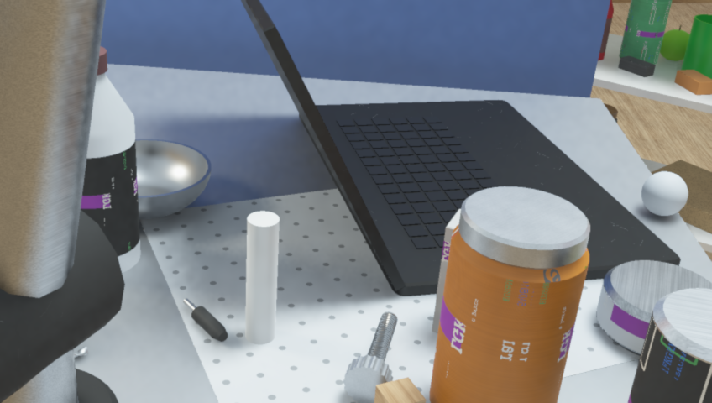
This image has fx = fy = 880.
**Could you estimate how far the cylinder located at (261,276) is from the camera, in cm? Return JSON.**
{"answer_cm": 55.8}

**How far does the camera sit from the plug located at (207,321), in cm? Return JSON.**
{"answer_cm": 58.4}

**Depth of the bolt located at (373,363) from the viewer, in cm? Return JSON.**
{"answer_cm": 52.7}

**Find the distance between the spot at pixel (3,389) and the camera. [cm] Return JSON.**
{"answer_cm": 38.4}

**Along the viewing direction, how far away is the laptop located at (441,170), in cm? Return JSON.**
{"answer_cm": 81.7}

